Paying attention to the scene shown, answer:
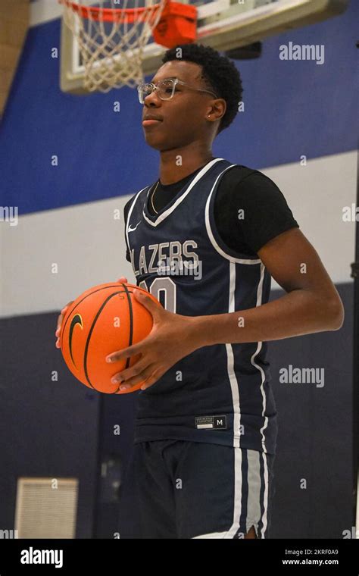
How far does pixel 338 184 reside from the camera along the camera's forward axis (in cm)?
716

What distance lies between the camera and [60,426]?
917 cm

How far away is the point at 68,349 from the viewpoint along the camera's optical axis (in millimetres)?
4473

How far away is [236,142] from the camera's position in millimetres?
7999

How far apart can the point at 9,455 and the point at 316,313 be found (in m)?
5.63

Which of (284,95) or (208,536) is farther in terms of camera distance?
(284,95)

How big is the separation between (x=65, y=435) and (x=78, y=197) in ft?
4.70

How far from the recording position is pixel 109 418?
8655 mm

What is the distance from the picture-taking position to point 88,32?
8997 millimetres

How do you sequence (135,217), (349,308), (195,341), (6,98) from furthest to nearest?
1. (6,98)
2. (349,308)
3. (135,217)
4. (195,341)

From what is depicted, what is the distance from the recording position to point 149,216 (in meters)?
4.73

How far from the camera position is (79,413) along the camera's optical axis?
29.3ft

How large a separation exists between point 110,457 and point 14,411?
1273 millimetres

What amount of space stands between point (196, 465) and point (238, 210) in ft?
2.36

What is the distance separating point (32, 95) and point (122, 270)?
5.24 ft

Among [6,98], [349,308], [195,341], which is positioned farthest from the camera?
[6,98]

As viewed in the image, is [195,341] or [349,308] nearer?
[195,341]

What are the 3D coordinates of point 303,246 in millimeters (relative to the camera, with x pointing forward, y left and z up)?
(4269, -337, 112)

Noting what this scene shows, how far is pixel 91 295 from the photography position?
4.53 m

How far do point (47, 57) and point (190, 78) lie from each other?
5000mm

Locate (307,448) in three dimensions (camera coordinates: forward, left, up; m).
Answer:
(7.20, -0.59, -0.74)

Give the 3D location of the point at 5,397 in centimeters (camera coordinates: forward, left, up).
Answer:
(973, 108, -68)

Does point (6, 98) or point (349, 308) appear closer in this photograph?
point (349, 308)
